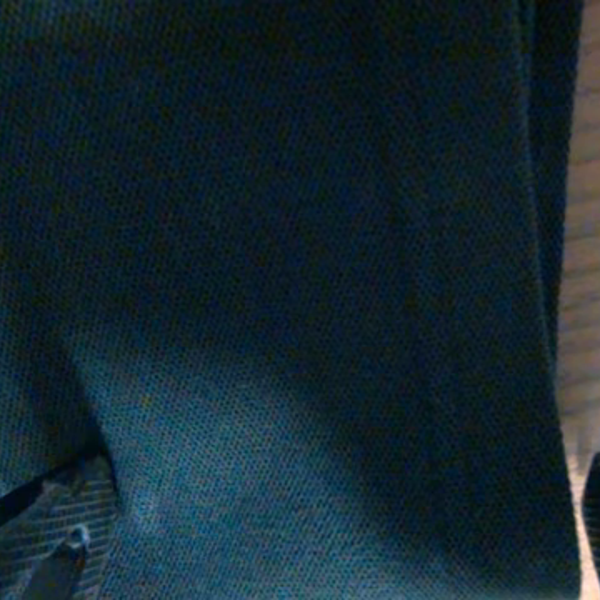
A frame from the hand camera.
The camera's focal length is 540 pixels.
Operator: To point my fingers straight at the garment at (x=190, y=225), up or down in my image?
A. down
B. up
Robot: B
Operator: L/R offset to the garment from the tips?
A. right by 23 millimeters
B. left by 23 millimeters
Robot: B
